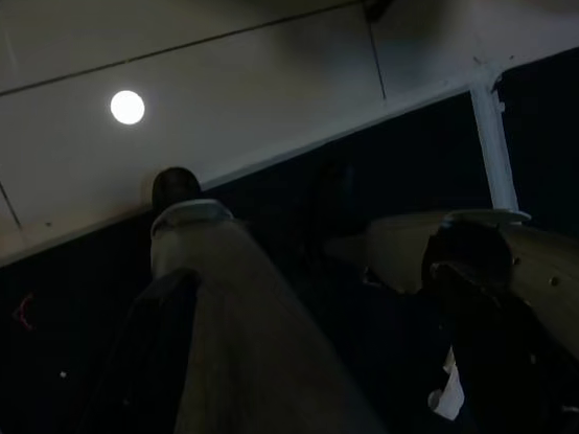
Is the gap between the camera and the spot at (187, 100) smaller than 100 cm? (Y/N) Y.
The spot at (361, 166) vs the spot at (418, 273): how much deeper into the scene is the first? Approx. 29.0 cm.
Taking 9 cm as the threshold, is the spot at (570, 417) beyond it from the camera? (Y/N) N.
